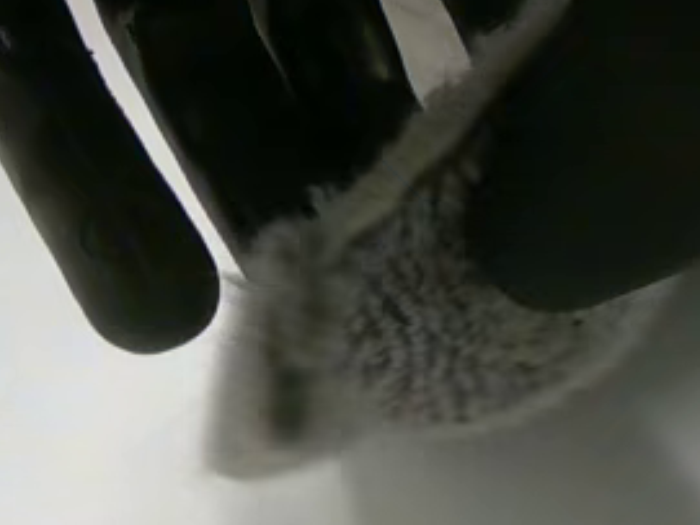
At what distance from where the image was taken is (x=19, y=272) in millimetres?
436

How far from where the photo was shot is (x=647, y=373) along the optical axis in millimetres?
223

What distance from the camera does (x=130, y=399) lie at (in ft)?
1.058

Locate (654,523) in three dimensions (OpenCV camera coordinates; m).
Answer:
(0.061, 0.052, 0.196)

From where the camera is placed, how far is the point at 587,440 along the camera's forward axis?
0.218 m

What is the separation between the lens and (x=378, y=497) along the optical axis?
23.7 cm

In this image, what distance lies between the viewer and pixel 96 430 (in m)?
0.319

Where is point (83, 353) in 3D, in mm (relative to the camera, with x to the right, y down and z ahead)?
(-92, 32, 358)

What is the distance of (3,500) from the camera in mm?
318

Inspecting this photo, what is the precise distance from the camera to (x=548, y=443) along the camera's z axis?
22.3cm

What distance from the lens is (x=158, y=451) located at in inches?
11.56
